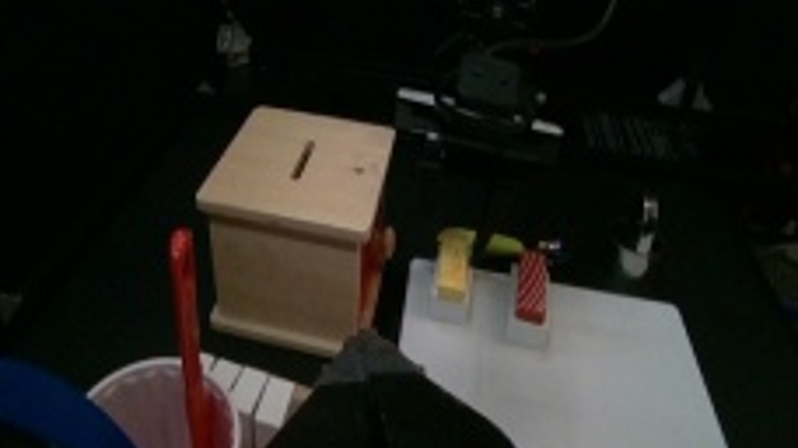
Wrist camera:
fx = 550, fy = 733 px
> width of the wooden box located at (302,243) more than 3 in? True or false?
True.
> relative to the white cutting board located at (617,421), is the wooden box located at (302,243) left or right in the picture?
Left.
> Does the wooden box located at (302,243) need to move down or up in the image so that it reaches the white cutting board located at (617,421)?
Down.
